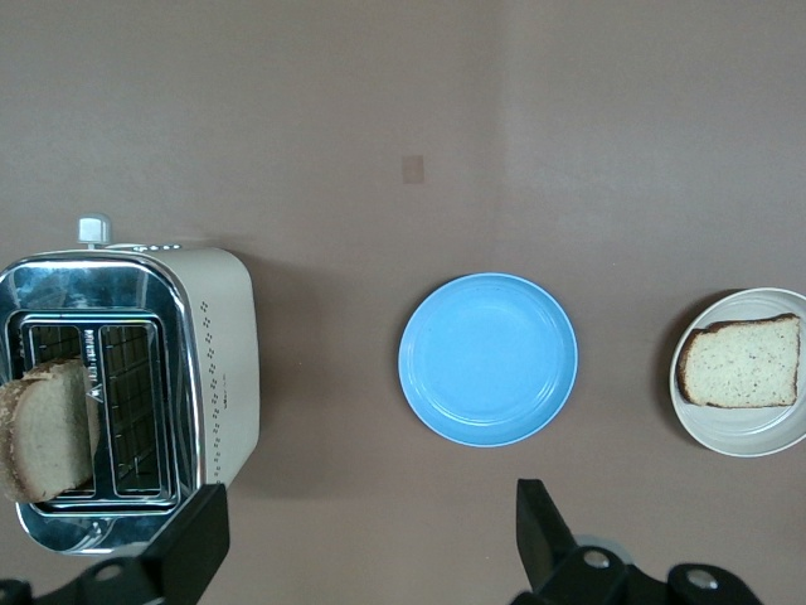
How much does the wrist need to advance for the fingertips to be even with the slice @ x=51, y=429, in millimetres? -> 195 millimetres
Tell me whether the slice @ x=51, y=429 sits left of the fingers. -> yes
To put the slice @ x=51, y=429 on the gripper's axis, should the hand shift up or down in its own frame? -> down
